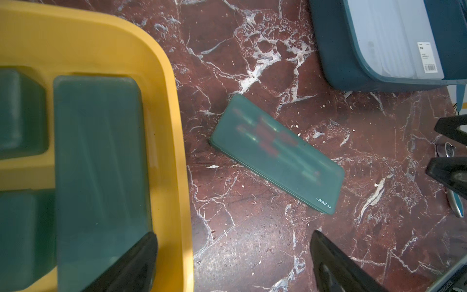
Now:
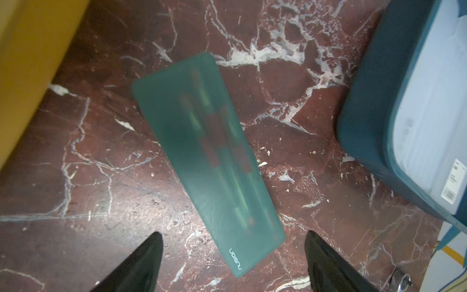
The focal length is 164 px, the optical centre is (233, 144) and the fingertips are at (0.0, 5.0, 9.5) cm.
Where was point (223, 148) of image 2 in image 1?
[274, 140]
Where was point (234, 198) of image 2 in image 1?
[298, 166]
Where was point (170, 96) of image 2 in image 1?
[232, 131]
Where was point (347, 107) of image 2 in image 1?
[325, 62]
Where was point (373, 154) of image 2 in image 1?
[361, 78]
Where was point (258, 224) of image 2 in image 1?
[322, 172]
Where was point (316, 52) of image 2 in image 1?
[284, 46]
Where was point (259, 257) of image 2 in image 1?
[336, 193]
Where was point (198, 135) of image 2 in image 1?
[257, 143]
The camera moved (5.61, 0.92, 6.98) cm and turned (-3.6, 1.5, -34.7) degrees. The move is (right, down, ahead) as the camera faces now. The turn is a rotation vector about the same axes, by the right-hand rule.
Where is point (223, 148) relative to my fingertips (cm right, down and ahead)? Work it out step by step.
Same point in image 1: (274, 140)
Lens distortion: small
Without the rotation = (274, 140) rotated by (3.6, -1.5, 34.7) degrees = (268, 153)
Disparity in x = 268 − 223 = 45 px
Pixels from centre = 268 − 233 = 35 px
Depth = (focal length × move right − pixels from centre × move ahead) / disparity = (164 × 5.61 − 35 × 6.98) / 45 = (920.04 − 244.3) / 45 = 675.74 / 45 = 15.0 cm
Right of the camera = (x − centre x) × depth / focal length = (223 − 233) × 15.0 / 164 = -0.9 cm
Down from the camera = (y − centre y) × depth / focal length = (148 − 144) × 15.0 / 164 = 0.4 cm
From the fingertips = (right, down, depth) − fingertips = (-0.9, 0.4, 15.0) − (0.0, 5.0, 9.5) = (-0.9, -4.6, 5.5) cm
Is that point where the fingertips would close? no
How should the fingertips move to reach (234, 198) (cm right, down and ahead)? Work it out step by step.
Same point in image 1: (298, 166)
Lens distortion: small
Without the rotation = (298, 166) rotated by (3.6, -1.5, 34.7) degrees = (272, 187)
Disparity in x = 272 − 234 = 38 px
Pixels from centre = 272 − 233 = 39 px
Depth = (focal length × move right − pixels from centre × move ahead) / disparity = (164 × 5.61 − 39 × 6.98) / 38 = (920.04 − 272.22) / 38 = 647.82 / 38 = 17.0 cm
Right of the camera ≈ 0.2 cm
Down from the camera ≈ 5.2 cm
From the fingertips = (right, down, depth) − fingertips = (0.2, 5.2, 17.0) − (0.0, 5.0, 9.5) = (0.2, 0.2, 7.5) cm
Is that point where the fingertips would close? no
